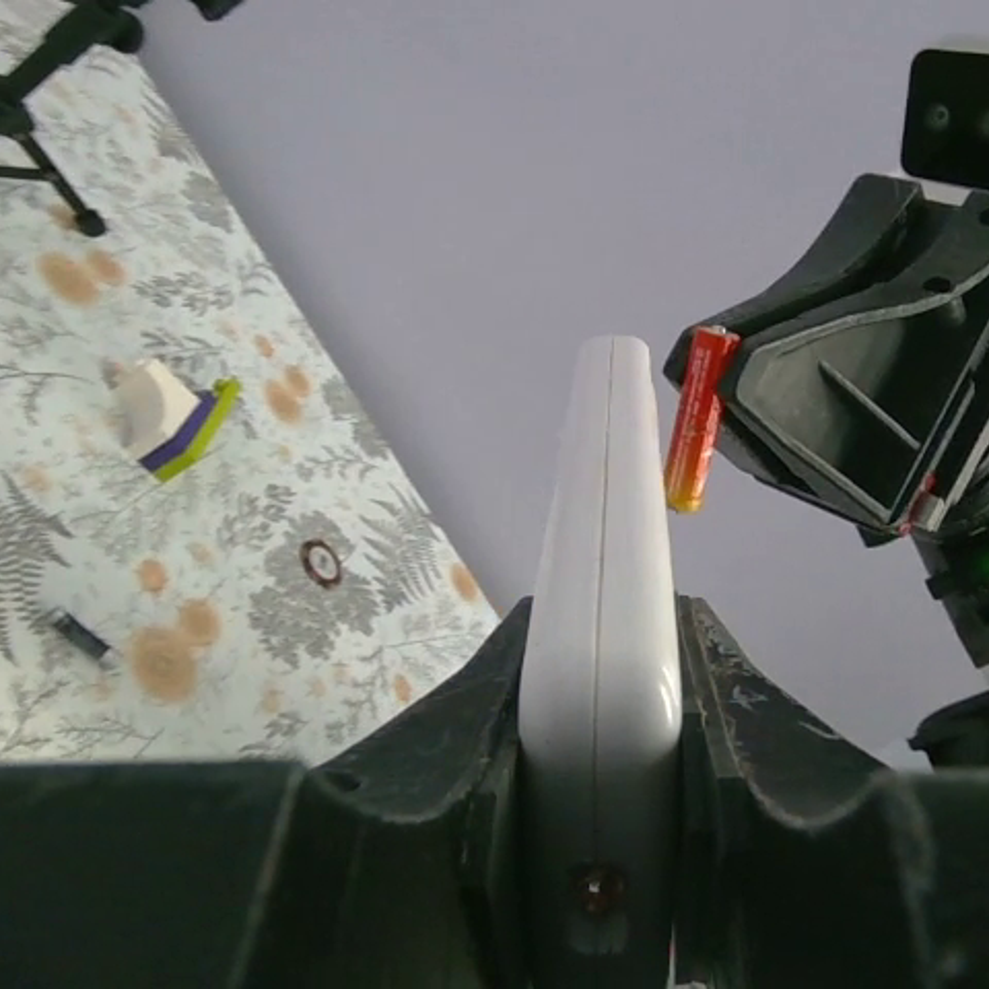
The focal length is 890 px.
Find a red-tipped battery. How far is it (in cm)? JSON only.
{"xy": [713, 340], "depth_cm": 19.8}
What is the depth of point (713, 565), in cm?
85.9
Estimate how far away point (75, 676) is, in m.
0.445
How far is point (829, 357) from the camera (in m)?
0.223
